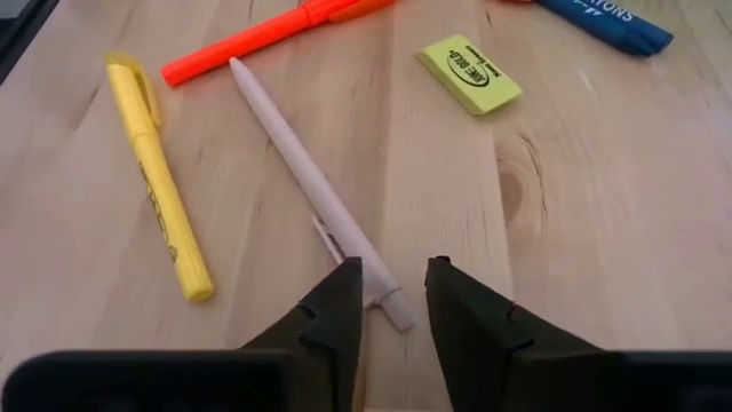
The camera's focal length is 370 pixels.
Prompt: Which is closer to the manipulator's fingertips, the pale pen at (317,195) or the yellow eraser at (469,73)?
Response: pale pen

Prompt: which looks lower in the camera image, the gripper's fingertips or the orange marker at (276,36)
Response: the gripper's fingertips

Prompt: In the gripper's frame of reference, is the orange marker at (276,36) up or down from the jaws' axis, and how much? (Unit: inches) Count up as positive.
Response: 2.8

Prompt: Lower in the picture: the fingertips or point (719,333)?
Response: point (719,333)

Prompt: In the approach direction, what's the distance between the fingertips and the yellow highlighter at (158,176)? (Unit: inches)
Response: 1.6

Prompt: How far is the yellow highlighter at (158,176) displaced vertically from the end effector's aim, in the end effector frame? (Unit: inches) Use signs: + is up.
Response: 0.7

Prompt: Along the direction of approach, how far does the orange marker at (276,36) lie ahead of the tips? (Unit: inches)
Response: 4.0

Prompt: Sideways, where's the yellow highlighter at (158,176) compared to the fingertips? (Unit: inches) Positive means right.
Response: -3.6

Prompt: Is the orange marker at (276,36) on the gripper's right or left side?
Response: left

